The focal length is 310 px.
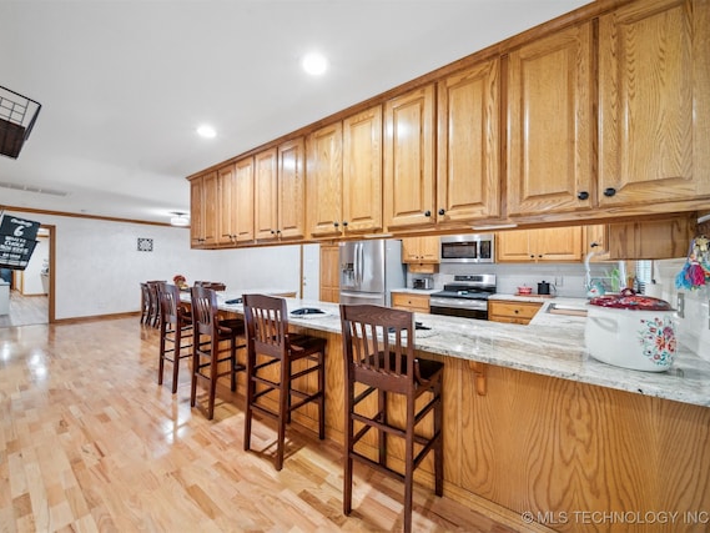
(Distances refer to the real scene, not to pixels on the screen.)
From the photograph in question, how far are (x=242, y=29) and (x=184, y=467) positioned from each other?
7.92 feet

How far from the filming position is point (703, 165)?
1183 mm

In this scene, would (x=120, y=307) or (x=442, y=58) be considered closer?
(x=442, y=58)

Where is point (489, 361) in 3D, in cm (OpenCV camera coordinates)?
(55, 38, 128)

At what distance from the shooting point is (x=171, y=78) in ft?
6.17

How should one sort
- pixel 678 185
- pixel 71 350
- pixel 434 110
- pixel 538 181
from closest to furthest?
pixel 678 185
pixel 538 181
pixel 434 110
pixel 71 350

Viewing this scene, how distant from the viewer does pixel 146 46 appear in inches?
63.6

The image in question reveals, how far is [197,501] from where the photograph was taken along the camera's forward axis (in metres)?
1.59

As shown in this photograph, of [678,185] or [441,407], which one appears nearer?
[678,185]

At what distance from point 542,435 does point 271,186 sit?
8.31ft

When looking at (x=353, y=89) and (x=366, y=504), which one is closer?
(x=366, y=504)

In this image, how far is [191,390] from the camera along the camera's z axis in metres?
2.74

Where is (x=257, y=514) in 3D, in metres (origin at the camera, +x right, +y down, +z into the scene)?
(-0.47, 1.21, 1.52)

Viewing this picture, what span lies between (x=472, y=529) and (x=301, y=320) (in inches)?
55.3

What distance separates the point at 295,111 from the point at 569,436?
2.46 metres

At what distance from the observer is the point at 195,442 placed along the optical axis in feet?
6.91

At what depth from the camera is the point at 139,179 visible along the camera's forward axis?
3984mm

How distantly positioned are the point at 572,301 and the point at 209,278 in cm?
847

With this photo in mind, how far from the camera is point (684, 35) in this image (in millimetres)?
1228

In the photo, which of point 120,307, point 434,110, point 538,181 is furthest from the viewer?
point 120,307

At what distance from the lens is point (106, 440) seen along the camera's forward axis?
6.91 feet

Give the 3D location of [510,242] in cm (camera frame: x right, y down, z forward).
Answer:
(183, -28, 369)

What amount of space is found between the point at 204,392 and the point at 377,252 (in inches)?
104
